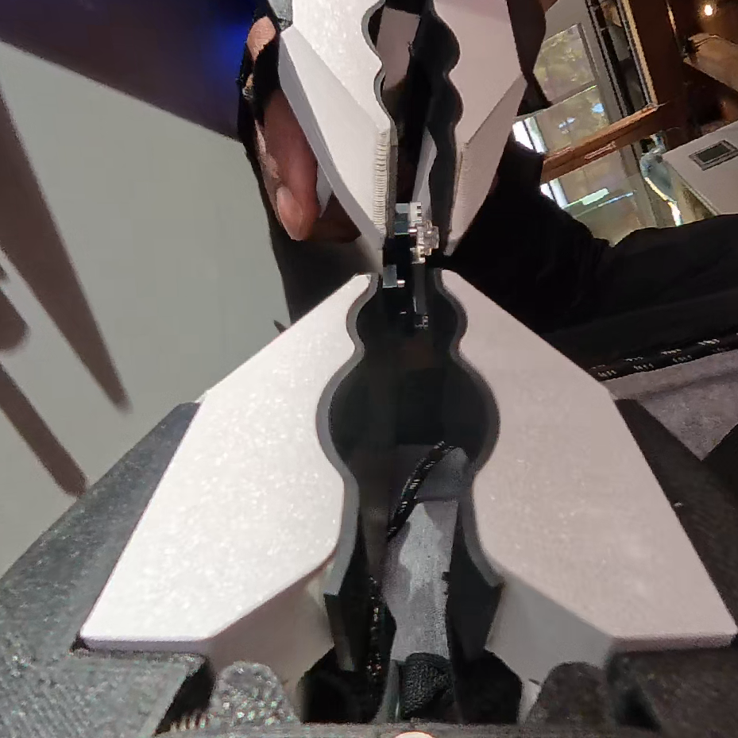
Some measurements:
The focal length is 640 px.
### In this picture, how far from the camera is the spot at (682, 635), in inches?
It's about 2.5 inches away.

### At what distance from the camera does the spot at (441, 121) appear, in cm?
Somewhere near 16.5 centimeters.

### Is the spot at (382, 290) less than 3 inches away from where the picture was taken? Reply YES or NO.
NO

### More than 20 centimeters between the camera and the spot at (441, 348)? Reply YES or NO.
NO

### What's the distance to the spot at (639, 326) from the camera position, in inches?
About 11.1 inches from the camera.

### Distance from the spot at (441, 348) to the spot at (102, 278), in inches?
3.6 inches or so.

